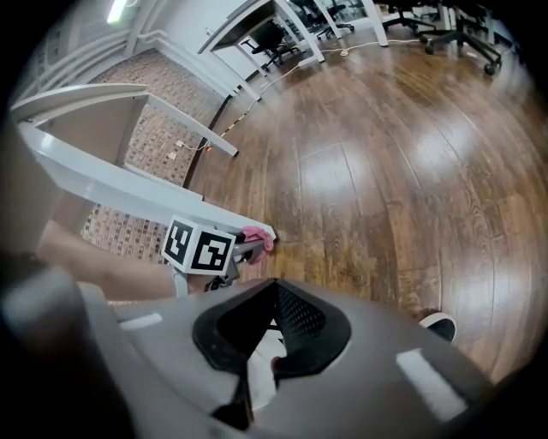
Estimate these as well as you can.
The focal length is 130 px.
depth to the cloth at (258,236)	30.6 centimeters
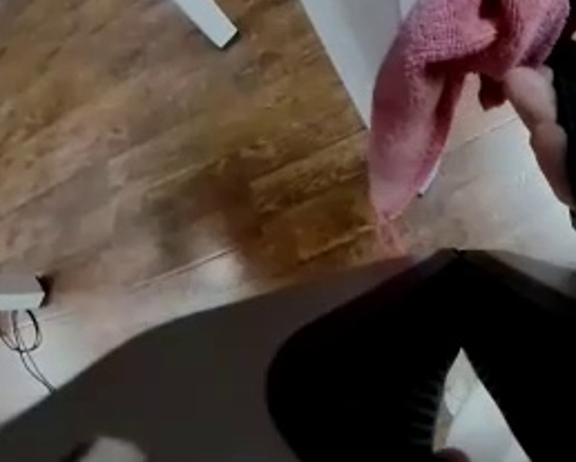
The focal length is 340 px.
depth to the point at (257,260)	64.4 centimeters
